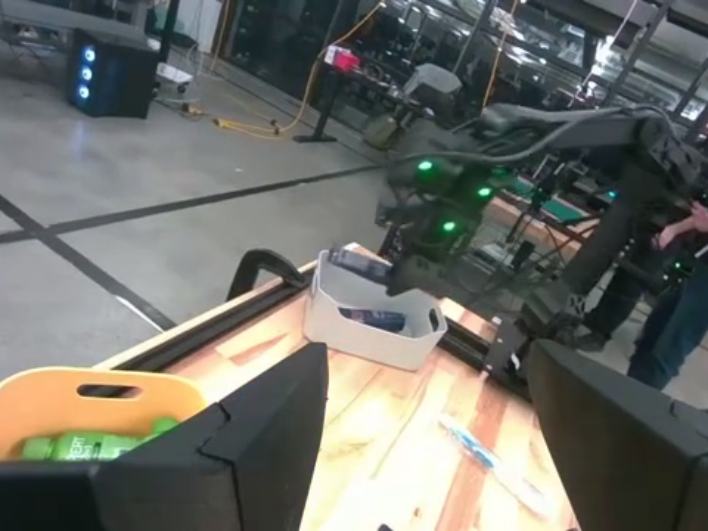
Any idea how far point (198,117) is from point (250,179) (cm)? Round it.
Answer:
About 119 cm.
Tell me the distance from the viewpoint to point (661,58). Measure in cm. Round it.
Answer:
About 384 cm.
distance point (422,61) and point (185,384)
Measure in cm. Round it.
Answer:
About 472 cm.
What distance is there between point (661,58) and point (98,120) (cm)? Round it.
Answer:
About 445 cm.
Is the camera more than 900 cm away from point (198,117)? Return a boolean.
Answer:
False
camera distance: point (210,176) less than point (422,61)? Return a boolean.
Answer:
True
